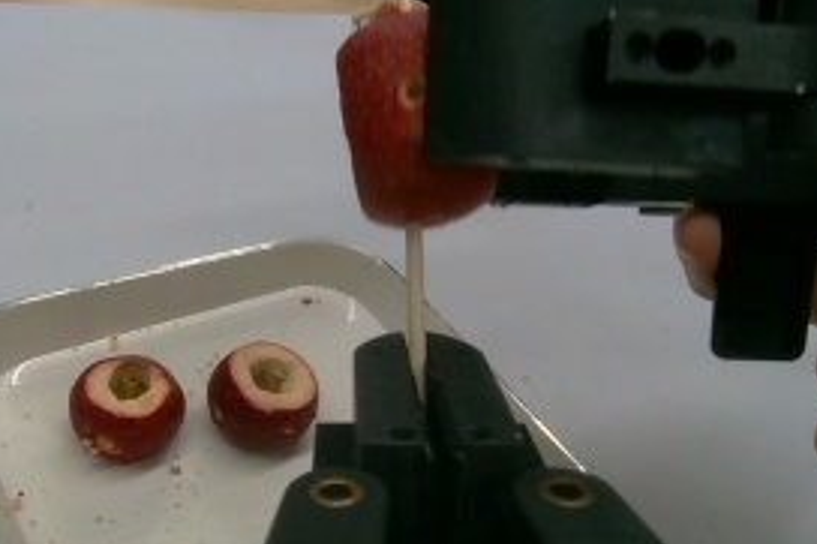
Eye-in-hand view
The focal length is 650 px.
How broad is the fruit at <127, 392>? 1.1 inches
